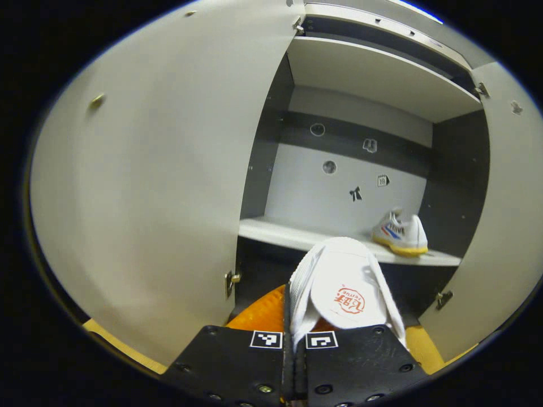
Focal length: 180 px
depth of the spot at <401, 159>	372 mm
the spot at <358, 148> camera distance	393 mm
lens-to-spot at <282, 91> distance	305 mm
